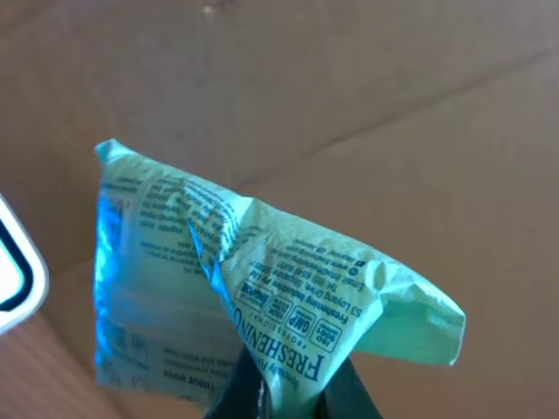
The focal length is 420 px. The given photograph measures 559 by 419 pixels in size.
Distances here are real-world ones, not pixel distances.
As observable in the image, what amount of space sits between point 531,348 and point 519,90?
182 millimetres

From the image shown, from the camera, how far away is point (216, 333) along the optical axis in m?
0.10

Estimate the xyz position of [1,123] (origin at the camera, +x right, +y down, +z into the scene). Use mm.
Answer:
(-183, -57, 280)

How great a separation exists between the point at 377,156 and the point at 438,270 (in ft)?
0.29

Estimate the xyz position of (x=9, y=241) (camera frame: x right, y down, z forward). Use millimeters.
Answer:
(-141, 17, 222)

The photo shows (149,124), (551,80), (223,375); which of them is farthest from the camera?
(149,124)

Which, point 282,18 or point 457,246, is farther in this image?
point 457,246

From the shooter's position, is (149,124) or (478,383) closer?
(149,124)

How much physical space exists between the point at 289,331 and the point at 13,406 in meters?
0.29

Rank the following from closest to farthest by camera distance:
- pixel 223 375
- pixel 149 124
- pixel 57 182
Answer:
pixel 223 375 → pixel 149 124 → pixel 57 182

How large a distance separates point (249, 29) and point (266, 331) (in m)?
0.20

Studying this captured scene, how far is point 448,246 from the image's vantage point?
0.889 feet

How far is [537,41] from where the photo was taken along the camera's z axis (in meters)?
0.22

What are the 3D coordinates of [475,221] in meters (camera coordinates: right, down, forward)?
(0.125, 0.007, 0.262)

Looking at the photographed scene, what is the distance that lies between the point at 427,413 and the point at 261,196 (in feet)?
0.71

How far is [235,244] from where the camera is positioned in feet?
0.32

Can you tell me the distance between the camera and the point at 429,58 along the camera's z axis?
230 mm

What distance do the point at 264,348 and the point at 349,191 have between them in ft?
0.65

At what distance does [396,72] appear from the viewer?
0.24 meters

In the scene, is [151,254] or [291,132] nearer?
[151,254]

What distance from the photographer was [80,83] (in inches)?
10.35

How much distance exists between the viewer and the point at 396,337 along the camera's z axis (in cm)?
9.8

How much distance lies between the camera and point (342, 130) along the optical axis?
9.94 inches
